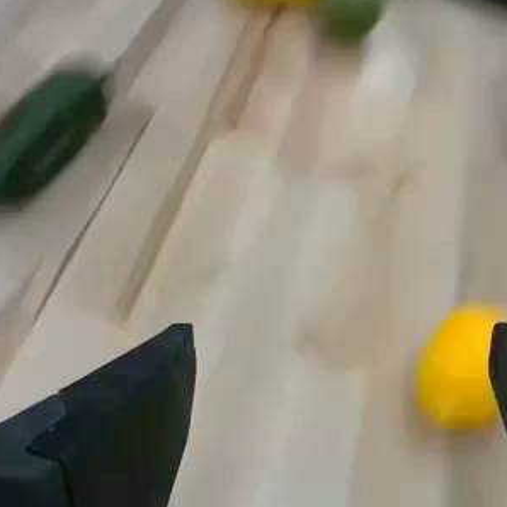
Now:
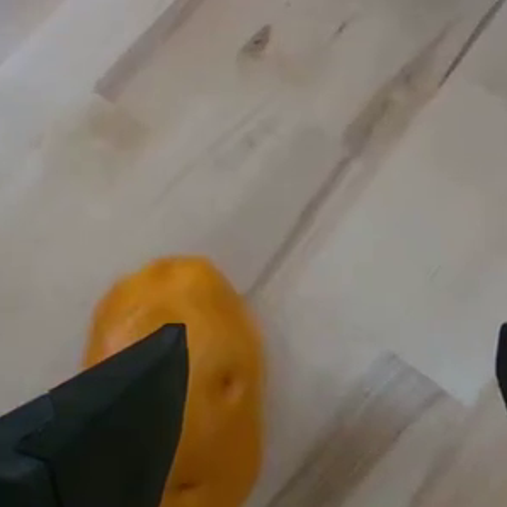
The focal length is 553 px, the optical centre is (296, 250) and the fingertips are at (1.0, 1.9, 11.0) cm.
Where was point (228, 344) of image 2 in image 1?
out of view
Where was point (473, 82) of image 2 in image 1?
[69, 305]
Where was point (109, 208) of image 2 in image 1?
out of view
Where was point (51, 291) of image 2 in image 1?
out of view
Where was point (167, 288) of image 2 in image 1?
out of view
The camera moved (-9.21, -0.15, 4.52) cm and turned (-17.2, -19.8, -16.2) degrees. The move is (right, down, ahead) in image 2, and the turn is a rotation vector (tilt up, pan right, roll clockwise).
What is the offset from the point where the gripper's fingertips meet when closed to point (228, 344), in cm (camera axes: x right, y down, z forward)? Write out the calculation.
In image 1: out of view, so can't triangulate
Depth ≈ 18.2 cm
Right of the camera = (x - centre x) * depth / focal length = (228 - 296) * 18.2 / 553 = -2.2 cm
Down from the camera = (y - centre y) * depth / focal length = (344 - 250) * 18.2 / 553 = 3.1 cm
From the fingertips = (right, down, depth) - fingertips = (-2.2, 3.1, 18.2) - (1.0, 1.9, 11.0) = (-3.2, 1.2, 7.2) cm
Between the fingers? no
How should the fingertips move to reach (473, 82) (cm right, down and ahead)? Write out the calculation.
In image 1: (69, 305)
Lens distortion: small
With the camera's turn undone = (69, 305) rotated by (17.2, 19.8, 16.2) degrees = (285, 103)
Shift in x = 285 - 473 = -188 px
Pixels from centre = 285 - 296 = -11 px
Depth = (focal length * move right - pixels from centre * move ahead) / shift = (553 * (-9.21) - (-11) * 4.52) / (-188) = (-5093.13 - (-49.72)) / (-188) = -5043.41 / (-188) = 26.8 cm
Right of the camera = (x - centre x) * depth / focal length = (473 - 296) * 26.8 / 553 = 8.6 cm
Down from the camera = (y - centre y) * depth / focal length = (82 - 250) * 26.8 / 553 = -8.1 cm
From the fingertips = (right, down, depth) - fingertips = (8.6, -8.1, 26.8) - (1.0, 1.9, 11.0) = (7.6, -10.0, 15.8) cm
Between the fingers? no
